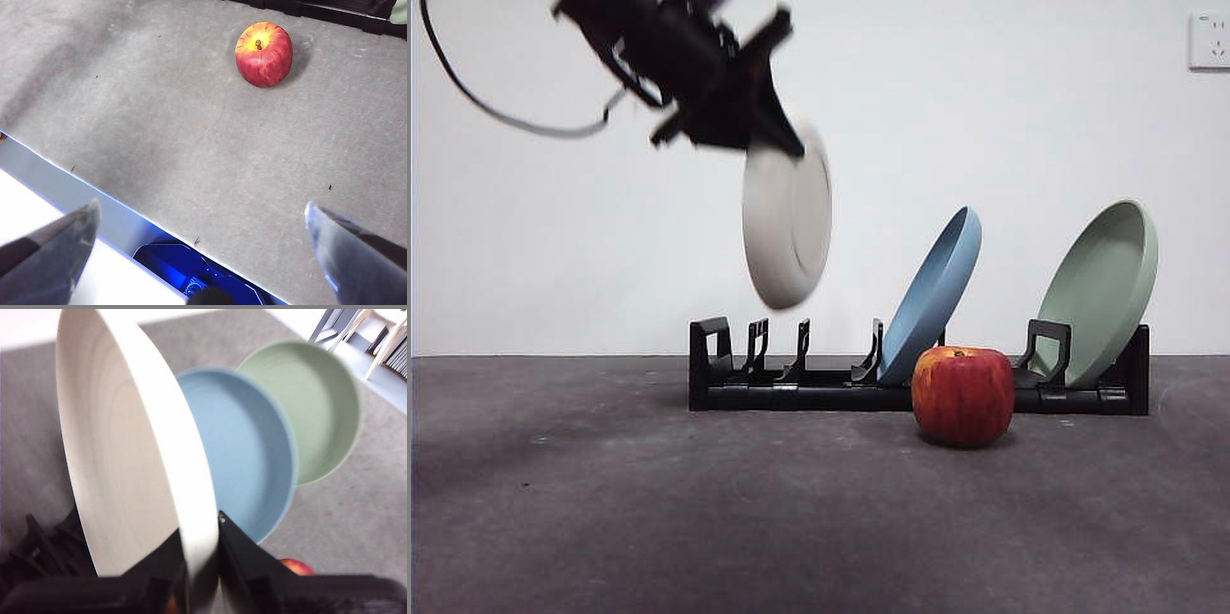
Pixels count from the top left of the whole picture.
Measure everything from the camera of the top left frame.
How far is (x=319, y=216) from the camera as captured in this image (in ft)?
0.396

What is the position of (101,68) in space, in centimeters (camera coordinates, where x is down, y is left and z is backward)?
(-13.9, 16.8, -49.9)

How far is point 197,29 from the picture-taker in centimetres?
47.1

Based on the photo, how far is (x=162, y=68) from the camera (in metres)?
0.462

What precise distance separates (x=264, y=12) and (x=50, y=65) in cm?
37.4

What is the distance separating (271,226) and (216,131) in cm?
14.0

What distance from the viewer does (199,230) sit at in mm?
358

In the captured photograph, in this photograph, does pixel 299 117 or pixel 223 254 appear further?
pixel 299 117

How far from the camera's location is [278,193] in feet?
1.141

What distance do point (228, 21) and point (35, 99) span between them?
345mm

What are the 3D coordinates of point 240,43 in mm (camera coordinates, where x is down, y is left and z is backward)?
(-131, -44, -361)

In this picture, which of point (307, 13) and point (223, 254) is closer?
point (223, 254)

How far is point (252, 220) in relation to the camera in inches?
13.58

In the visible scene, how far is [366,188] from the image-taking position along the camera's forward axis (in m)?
0.323

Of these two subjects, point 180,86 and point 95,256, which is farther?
point 180,86

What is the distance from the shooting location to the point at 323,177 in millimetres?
339

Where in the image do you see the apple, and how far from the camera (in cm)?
[263, 54], 34.7 cm

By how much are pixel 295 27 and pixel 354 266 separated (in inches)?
15.46
